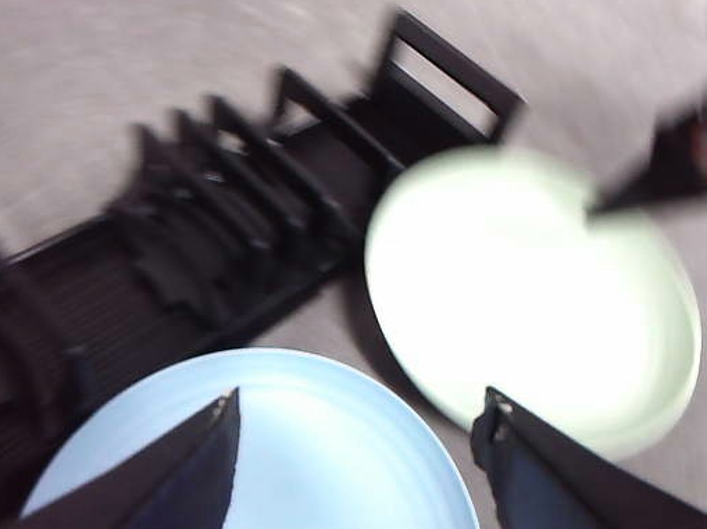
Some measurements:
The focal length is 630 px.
- Locate the blue plate and estimate the distance from the camera (cm).
- <309, 490>, 31.7 centimeters
- Can you see a green plate? True or false?
- True
- How far into the scene is point <366, 310>, counting from the camera?
- Roughly 38.8 centimeters from the viewpoint.
- From this vantage point, how far off is point <667, 358>?
- Maybe 38.0 centimeters.
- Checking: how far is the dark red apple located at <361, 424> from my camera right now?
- There isn't a dark red apple in this view.
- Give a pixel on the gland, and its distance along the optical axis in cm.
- I can't tell, because I don't see any gland.
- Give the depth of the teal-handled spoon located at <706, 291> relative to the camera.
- This photo doesn't show any teal-handled spoon.
- Give the pixel coordinates of a black plate rack.
- <185, 268>
